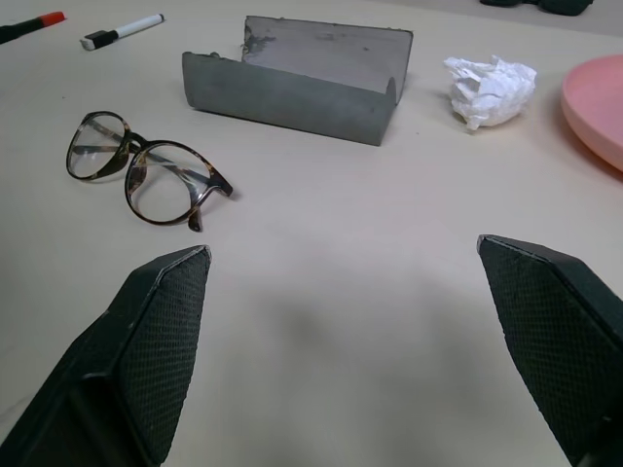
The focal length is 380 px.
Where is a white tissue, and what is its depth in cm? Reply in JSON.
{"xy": [490, 92], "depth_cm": 24.8}
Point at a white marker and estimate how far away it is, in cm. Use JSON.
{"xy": [98, 39], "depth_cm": 39.2}
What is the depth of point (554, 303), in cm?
7.0
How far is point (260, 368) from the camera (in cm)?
13.5
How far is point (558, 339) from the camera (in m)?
0.069
